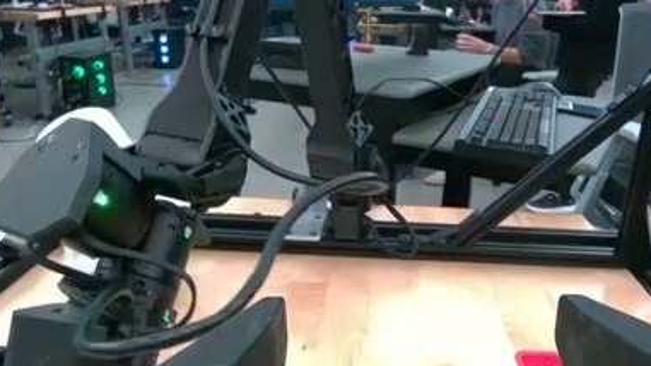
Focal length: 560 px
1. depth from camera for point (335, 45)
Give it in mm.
561mm
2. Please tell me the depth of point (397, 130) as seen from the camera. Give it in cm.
99.1cm
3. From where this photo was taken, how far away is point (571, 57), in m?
2.412m
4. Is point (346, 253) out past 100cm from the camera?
nope
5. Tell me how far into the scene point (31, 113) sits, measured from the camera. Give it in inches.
178.2in
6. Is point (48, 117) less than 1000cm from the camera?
yep
